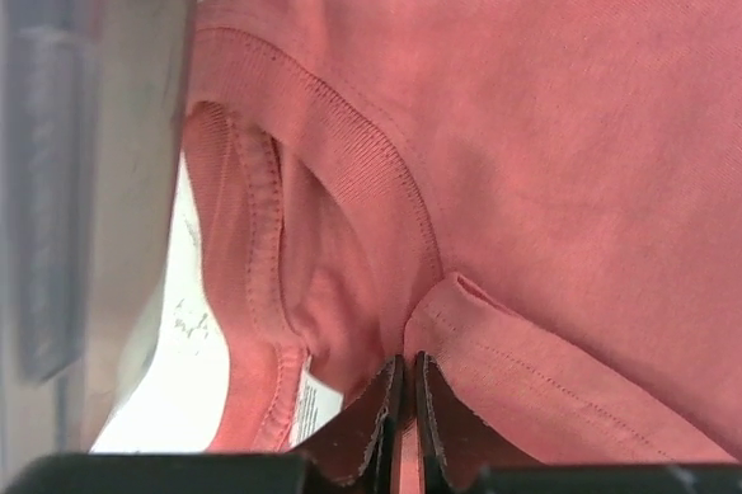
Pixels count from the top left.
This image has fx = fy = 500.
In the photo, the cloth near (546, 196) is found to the right of the gripper.
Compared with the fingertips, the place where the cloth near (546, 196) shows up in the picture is higher.
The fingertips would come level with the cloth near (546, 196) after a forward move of 1.3 in.
